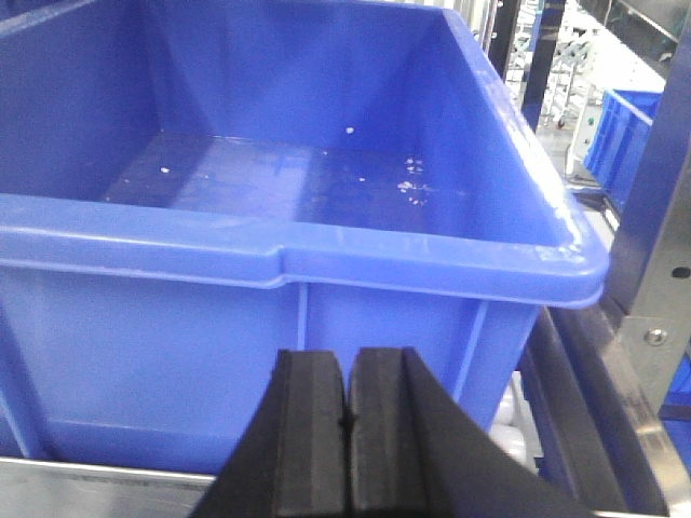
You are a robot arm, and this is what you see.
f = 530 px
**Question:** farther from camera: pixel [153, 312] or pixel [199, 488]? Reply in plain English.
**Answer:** As for pixel [153, 312] and pixel [199, 488], the farther away is pixel [199, 488].

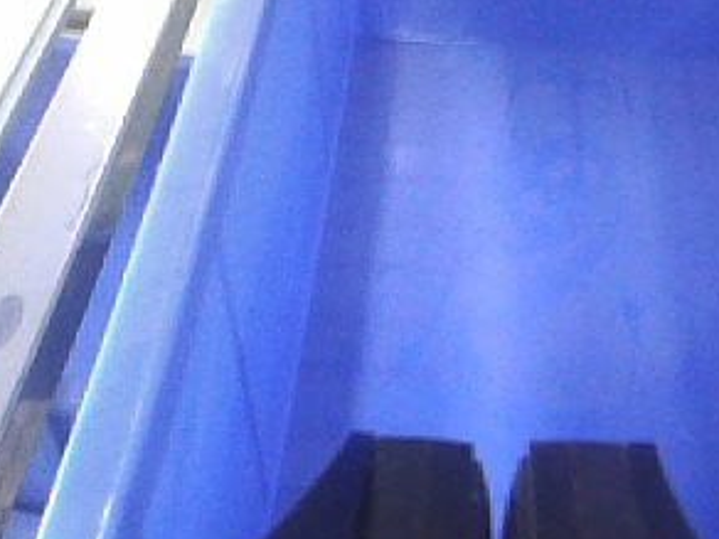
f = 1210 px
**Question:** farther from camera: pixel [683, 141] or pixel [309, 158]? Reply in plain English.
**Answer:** As for pixel [683, 141] and pixel [309, 158], the farther away is pixel [683, 141].

